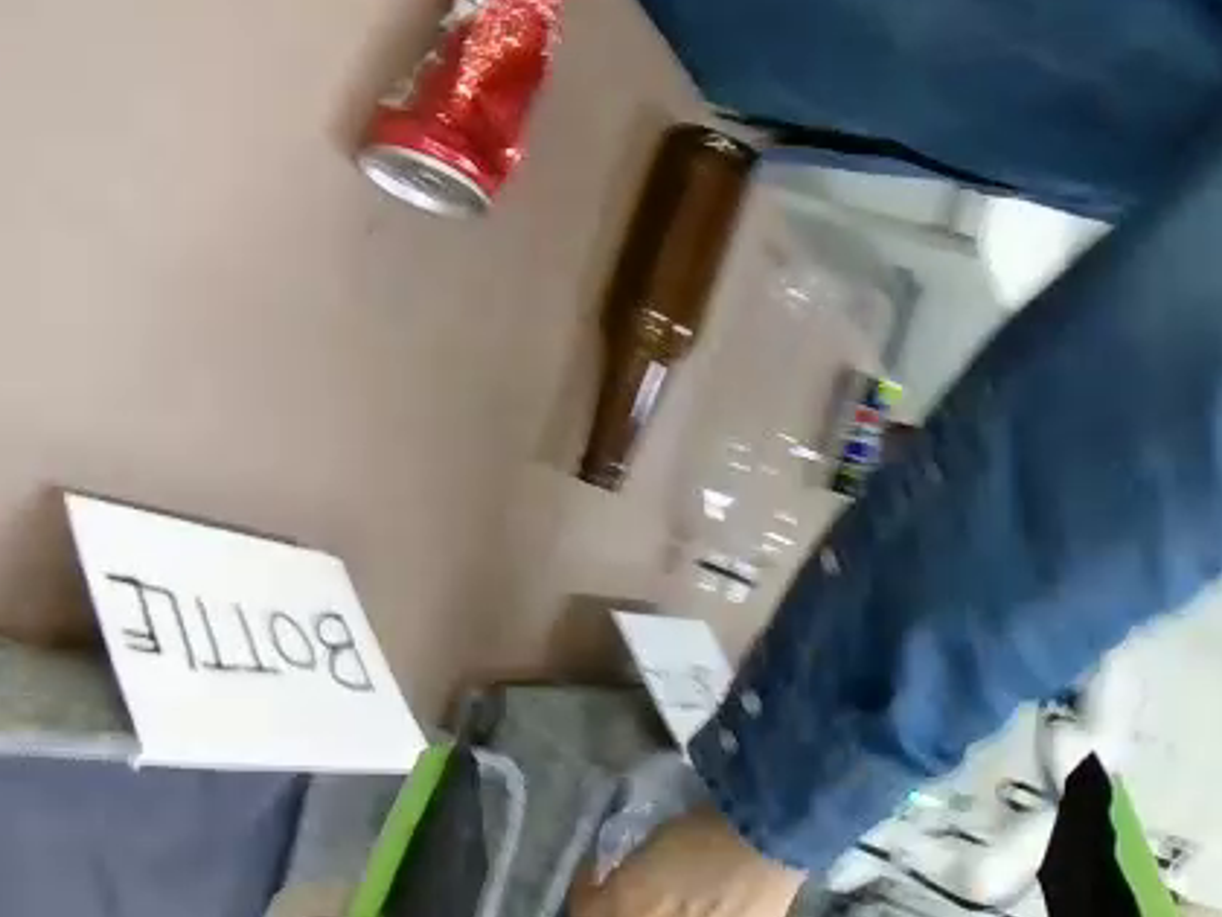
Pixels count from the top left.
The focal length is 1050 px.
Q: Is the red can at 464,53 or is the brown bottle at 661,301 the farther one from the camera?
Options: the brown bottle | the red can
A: the brown bottle
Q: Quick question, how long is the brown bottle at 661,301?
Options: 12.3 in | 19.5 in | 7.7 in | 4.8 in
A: 7.7 in
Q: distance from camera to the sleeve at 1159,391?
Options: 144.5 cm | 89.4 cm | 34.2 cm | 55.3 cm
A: 34.2 cm
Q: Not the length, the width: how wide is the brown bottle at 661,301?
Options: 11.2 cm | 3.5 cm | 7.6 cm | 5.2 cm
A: 5.2 cm
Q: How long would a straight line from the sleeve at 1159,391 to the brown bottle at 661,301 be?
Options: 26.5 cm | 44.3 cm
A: 26.5 cm
